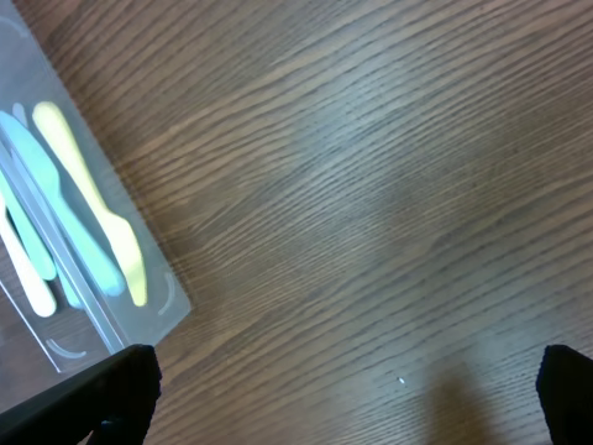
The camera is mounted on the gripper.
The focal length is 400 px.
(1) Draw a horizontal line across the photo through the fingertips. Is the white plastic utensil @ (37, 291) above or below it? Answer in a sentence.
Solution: In the photo, the white plastic utensil @ (37, 291) is above the fingertips.
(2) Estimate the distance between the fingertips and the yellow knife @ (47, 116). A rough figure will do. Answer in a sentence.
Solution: The distance from the fingertips to the yellow knife @ (47, 116) is 331mm.
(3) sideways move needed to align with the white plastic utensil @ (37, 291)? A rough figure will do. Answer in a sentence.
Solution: To line the gripper up with the white plastic utensil @ (37, 291), it needs to move 267mm to the left.
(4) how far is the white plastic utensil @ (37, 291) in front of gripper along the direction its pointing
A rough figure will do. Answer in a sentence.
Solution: The along-axis distance from the fingertips to the white plastic utensil @ (37, 291) works out to 215mm.
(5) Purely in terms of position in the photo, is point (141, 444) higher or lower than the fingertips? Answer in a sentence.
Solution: In the photo, point (141, 444) appears lower than the fingertips.
